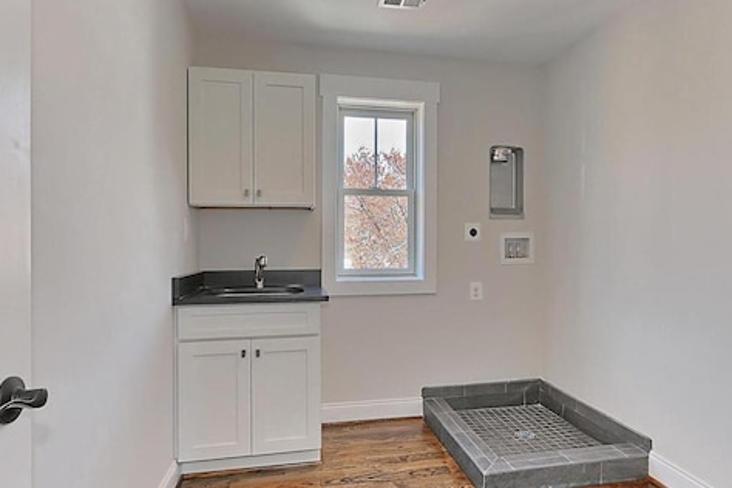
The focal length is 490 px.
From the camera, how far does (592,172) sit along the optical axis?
9.73ft

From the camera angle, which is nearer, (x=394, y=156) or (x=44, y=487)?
(x=44, y=487)

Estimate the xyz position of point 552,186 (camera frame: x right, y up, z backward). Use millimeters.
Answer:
(1332, 411, -3442)

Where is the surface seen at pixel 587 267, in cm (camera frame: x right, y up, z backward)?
(140, -15, -300)

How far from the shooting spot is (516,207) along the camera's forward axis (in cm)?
358

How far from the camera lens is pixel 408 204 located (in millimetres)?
3525

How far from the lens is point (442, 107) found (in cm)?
349

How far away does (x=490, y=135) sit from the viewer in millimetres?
3553

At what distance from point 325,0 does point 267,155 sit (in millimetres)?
894

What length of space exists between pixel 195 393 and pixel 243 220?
1147mm

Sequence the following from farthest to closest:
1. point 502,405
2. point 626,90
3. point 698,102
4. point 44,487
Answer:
point 502,405 > point 626,90 > point 698,102 > point 44,487

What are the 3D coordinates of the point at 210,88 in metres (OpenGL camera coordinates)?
(-0.88, 0.88, -2.95)

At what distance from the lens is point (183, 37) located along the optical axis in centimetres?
286

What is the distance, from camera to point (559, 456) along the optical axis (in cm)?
239

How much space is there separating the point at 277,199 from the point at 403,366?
143 centimetres

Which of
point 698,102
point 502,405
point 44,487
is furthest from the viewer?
point 502,405

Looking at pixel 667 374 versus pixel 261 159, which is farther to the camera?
pixel 261 159

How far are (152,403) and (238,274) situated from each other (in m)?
1.19

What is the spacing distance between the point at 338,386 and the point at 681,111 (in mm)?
2541

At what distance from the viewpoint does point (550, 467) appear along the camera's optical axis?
2.29 m

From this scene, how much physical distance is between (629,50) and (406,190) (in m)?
1.59

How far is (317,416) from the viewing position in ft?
8.79

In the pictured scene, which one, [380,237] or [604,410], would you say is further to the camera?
[380,237]
